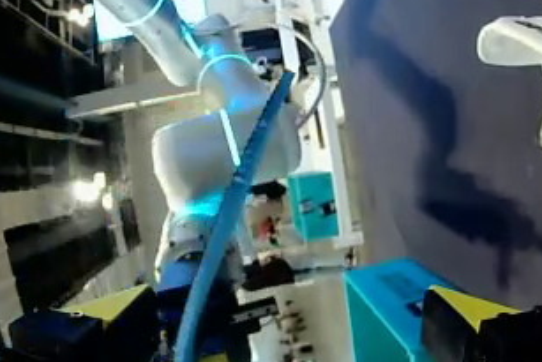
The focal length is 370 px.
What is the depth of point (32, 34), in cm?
466.7
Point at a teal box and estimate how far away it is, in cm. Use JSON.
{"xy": [313, 188], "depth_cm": 164.8}
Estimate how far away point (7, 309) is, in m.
3.603
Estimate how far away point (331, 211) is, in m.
1.621
